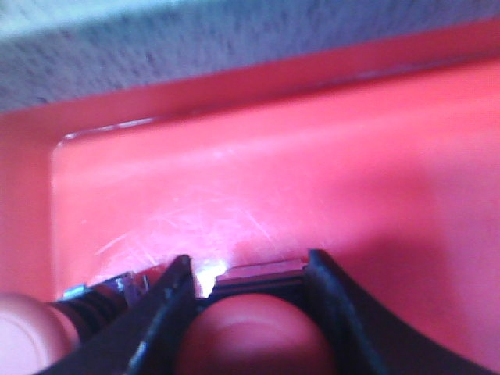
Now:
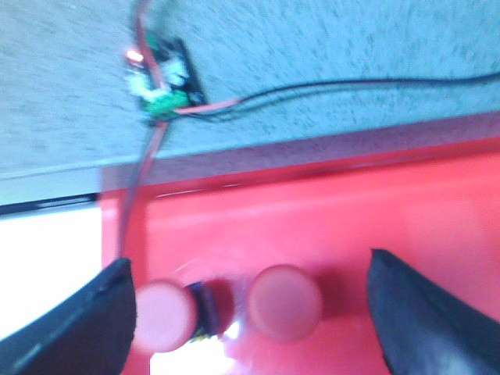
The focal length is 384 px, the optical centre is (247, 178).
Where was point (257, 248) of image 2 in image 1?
[225, 212]
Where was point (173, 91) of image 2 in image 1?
out of view
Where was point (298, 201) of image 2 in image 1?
[290, 134]
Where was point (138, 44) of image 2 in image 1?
out of view
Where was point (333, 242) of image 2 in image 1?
[348, 198]
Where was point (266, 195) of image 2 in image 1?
[237, 128]
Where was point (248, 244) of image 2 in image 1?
[211, 207]
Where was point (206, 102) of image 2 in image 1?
out of view
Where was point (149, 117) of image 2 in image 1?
out of view
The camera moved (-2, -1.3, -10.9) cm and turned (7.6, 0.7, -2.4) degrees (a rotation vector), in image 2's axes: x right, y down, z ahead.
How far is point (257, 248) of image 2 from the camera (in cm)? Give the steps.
Match in image 1: (225, 212)
Lens distortion: small
With the camera's turn undone = (225, 212) rotated by (-7.6, -0.7, 2.4) degrees = (217, 263)
Disparity in x = 217 − 257 = -40 px
Pixels from centre = 217 − 247 = -30 px
Depth = (focal length × move right − pixels from centre × move ahead) ÷ disparity = (384 × (-2) − (-30) × (-10.9)) ÷ (-40) = (-768 − 327) ÷ (-40) = -1095 ÷ (-40) = 27.4 cm
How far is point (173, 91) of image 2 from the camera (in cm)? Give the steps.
Match in image 1: out of view, so can't triangulate
Depth by eye ≈ 20.3 cm
